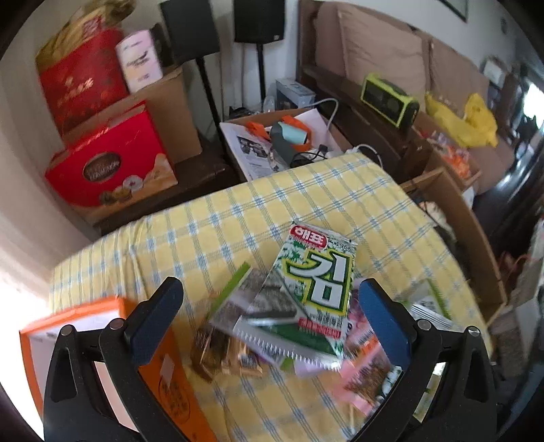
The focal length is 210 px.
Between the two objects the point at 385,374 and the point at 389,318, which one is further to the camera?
the point at 385,374

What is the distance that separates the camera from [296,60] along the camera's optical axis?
767 millimetres

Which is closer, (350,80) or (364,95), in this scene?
(364,95)

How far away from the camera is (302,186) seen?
0.27 meters

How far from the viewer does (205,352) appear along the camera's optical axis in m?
0.14

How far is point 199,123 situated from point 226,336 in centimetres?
86.1

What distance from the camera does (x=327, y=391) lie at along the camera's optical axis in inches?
5.43

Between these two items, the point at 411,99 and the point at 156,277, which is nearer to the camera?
the point at 156,277

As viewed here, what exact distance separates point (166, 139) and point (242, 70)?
0.50 m

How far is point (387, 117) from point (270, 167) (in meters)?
0.33

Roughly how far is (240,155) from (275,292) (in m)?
0.43

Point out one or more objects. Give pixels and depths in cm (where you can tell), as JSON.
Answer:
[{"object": "orange box", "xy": [163, 367], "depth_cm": 11.8}, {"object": "sofa", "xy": [390, 54]}, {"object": "green-and-white seaweed packet", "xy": [316, 282], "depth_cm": 16.2}, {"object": "yellow checked tablecloth", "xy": [306, 203], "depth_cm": 25.8}]

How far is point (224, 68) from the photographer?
69.1 cm

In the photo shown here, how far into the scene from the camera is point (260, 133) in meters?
0.59

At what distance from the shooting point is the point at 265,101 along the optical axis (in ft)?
2.28

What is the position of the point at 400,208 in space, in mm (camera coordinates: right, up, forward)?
(177, 14, 247)

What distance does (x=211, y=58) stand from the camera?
63.2 centimetres

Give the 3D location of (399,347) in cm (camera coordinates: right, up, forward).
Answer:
(4.9, -4.9, 5.7)
